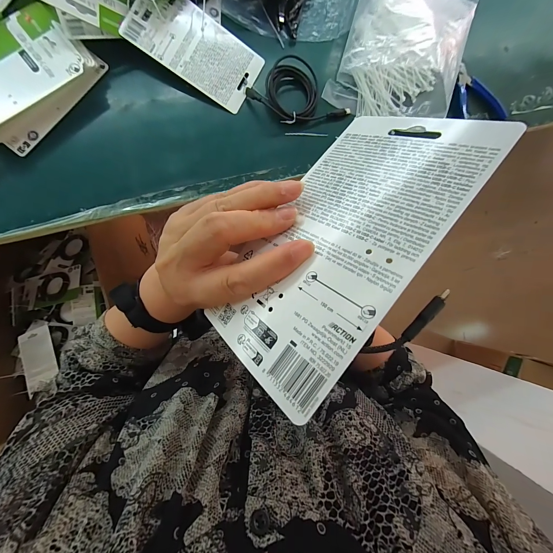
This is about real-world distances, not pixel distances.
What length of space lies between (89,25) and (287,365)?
1.670 feet

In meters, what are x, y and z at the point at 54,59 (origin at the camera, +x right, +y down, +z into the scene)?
(-0.297, -0.290, 0.340)

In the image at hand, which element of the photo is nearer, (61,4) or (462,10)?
(61,4)

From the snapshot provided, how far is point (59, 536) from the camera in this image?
0.147 metres

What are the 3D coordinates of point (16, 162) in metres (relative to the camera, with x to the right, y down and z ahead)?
(-0.370, -0.162, 0.362)

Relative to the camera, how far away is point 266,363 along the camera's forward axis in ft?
0.424

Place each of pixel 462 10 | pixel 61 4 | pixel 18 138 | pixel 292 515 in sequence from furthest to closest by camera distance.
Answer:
pixel 462 10 → pixel 18 138 → pixel 61 4 → pixel 292 515

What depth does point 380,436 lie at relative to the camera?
230 millimetres

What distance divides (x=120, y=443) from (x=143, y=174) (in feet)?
1.118

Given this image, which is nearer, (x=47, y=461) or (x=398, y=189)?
(x=398, y=189)

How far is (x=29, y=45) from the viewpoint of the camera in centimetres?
33.4

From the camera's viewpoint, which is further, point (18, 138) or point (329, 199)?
point (18, 138)

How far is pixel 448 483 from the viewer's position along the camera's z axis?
0.658ft

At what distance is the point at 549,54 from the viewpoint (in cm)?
44.3

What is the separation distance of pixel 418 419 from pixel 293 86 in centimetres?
49.0

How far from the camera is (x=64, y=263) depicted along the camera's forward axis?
28.55 inches

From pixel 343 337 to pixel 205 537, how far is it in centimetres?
15.1

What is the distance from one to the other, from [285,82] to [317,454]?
49.9cm

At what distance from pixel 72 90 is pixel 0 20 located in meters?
0.108

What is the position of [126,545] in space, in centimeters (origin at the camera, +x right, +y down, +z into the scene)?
(-8.2, 14.7, 14.0)

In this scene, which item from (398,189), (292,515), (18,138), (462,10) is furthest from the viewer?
(462,10)

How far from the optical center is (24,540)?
14.2 centimetres

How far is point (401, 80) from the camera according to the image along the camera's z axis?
40.5 cm
